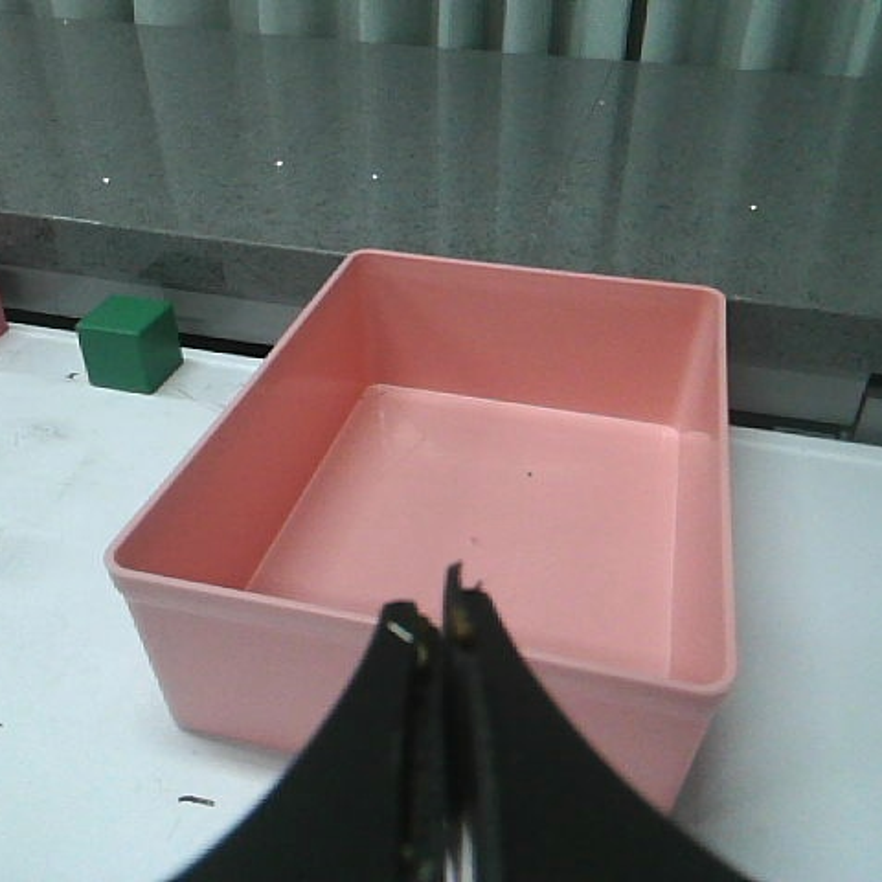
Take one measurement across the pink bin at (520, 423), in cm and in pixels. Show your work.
True size ≈ 23.6 cm
Edges: (176, 469), (730, 555)
Apparent size = √((730 - 176)² + (555 - 469)²) = 561 px
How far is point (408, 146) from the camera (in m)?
0.808
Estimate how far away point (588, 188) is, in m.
0.726
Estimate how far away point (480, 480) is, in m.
0.554
